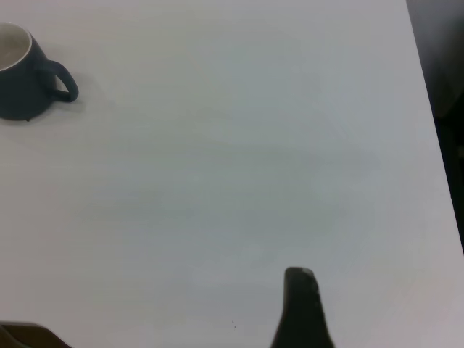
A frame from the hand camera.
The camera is 19 in above the work surface.
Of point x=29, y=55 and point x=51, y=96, point x=29, y=55 is higher.
